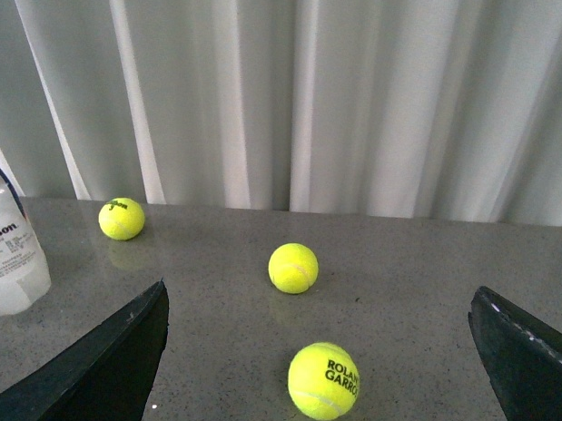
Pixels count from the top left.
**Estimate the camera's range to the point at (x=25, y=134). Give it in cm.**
Approximately 67.8 cm.

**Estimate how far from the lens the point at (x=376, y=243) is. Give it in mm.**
Approximately 615 mm.

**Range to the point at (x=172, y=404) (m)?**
Approximately 0.354 m.

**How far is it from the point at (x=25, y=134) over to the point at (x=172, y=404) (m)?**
Approximately 0.597 m.

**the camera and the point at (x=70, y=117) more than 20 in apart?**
Yes.

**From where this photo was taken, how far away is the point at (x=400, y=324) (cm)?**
Approximately 45.4 cm.

